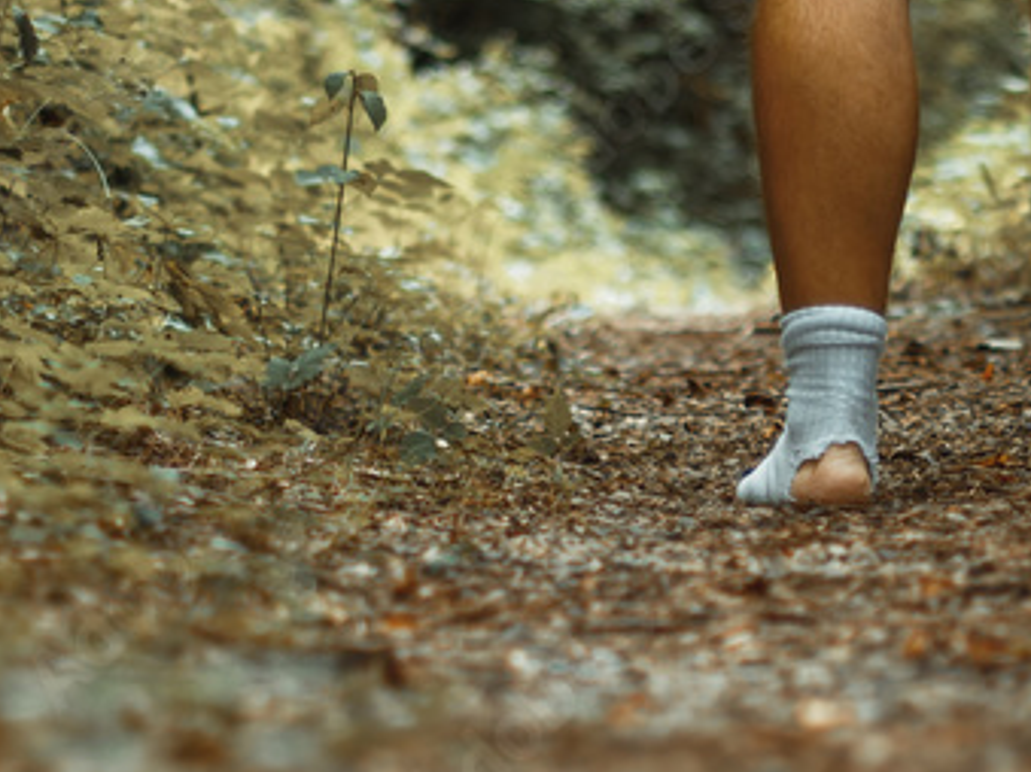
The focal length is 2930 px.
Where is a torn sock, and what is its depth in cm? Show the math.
Pixel: (822, 396)
Edges: (780, 503), (856, 308)
Size in pixels = √((856 − 780)² + (503 − 308)²) = 209 px
True size ≈ 15.0 cm
Distance = focal length × true size / size in pixels = 2930 × 15.0 / 209 = 210.3 cm
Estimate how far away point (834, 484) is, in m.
2.083
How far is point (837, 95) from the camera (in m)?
2.080
